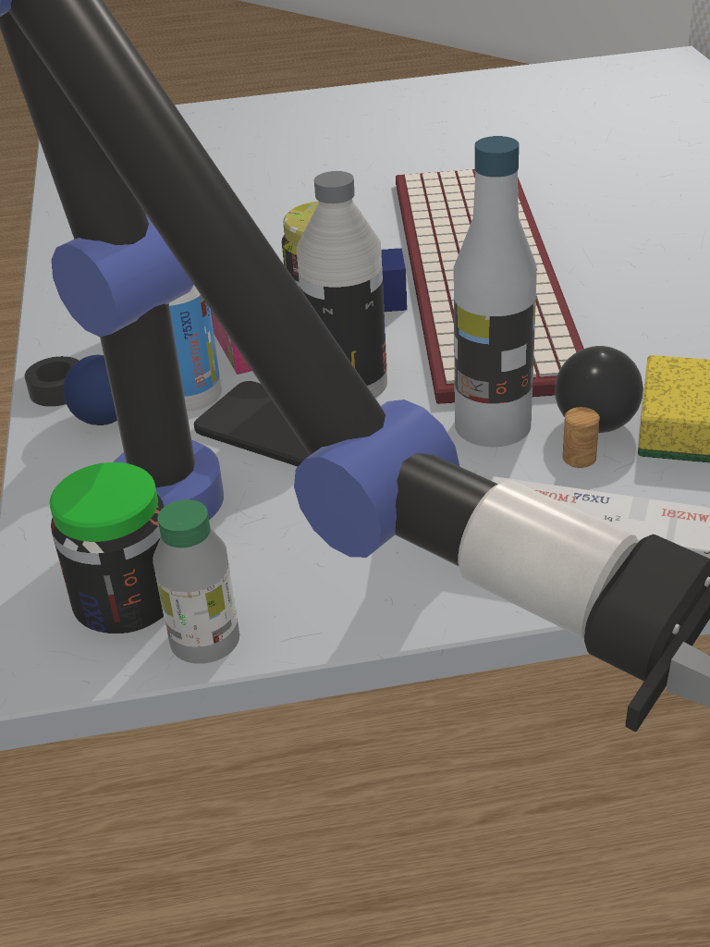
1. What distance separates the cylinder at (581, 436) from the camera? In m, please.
0.898
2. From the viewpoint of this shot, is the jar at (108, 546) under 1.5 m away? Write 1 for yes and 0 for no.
1
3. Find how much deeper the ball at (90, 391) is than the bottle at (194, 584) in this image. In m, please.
0.224
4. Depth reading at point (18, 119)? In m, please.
3.545
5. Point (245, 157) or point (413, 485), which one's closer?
point (413, 485)
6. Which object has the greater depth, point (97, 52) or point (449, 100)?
point (449, 100)
